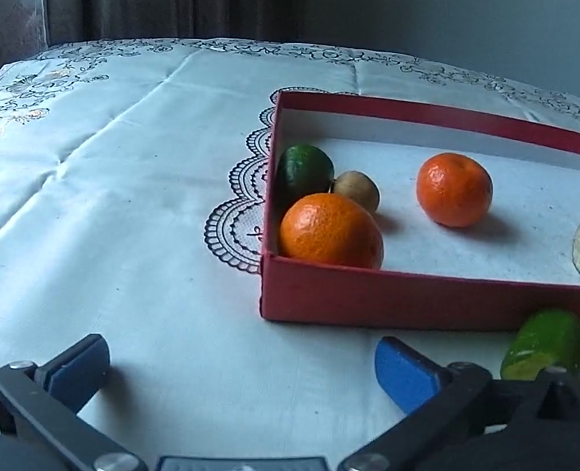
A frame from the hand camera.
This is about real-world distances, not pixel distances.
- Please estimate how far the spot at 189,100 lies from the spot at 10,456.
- 34.8 cm.
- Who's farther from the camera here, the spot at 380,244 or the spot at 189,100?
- The spot at 189,100.
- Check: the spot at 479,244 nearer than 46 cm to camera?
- Yep.
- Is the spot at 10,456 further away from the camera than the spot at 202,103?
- Nope.
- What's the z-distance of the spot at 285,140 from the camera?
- 29.6 cm.
